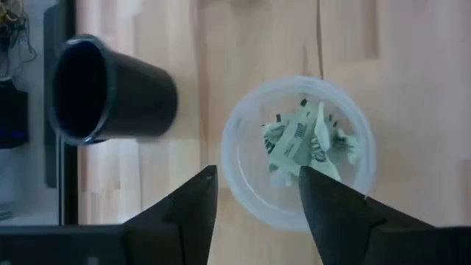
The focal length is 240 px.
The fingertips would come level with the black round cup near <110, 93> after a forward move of 10 cm.
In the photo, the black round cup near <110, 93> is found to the left of the gripper.
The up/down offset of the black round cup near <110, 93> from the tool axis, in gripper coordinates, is 2 cm up.
